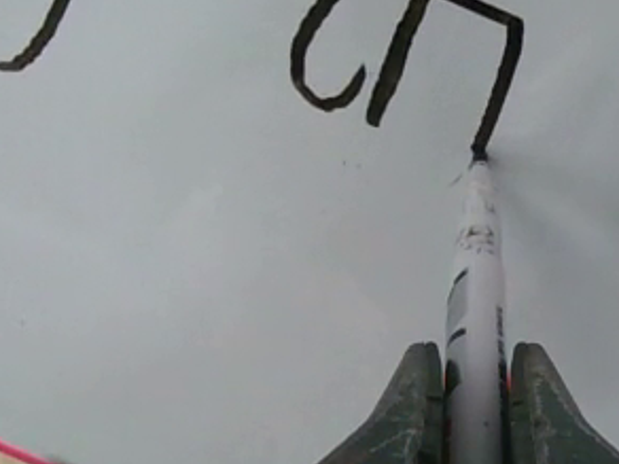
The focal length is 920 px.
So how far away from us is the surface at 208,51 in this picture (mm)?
about 198 millimetres
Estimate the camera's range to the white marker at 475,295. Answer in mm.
about 144 millimetres
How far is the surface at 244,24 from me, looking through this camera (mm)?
about 188 millimetres
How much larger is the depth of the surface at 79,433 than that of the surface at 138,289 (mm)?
about 71 millimetres
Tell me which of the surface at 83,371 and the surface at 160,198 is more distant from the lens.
the surface at 83,371
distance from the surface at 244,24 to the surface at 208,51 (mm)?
about 13 millimetres
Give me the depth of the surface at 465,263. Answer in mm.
about 154 millimetres
